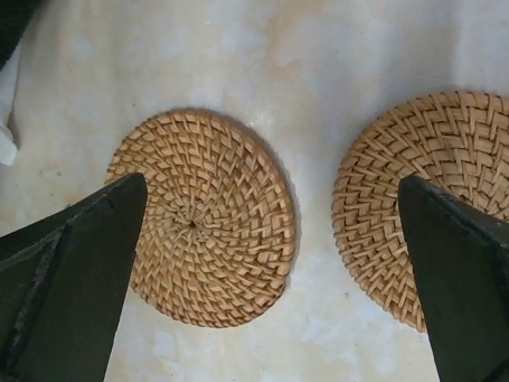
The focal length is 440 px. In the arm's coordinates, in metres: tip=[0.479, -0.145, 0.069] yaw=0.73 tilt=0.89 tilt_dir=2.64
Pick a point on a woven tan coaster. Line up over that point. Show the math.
Woven tan coaster: at (217, 235)
Going straight down, the gripper lands at: (313, 170)
Gap right in the picture: about -0.047 m
Gap up in the picture: about -0.033 m
Picture right, in the arm's axes = (cos(yaw), sin(yaw)) = (cos(0.73), sin(0.73)) = (0.745, 0.667)
Picture up, in the arm's axes = (-sin(yaw), cos(yaw)) = (-0.667, 0.745)
Move = gap right * picture right + gap up * picture up = -0.047 * (0.745, 0.667) + (-0.033) * (-0.667, 0.745) = (-0.013, -0.056) m
Goal = tip + move = (0.479, -0.145) + (-0.013, -0.056) = (0.466, -0.201) m
Distance to move = sqrt((-0.013)^2 + (-0.056)^2) = 0.057 m
Lined up before moving (within 0.02 m)? 0.057 >= 0.02, so no
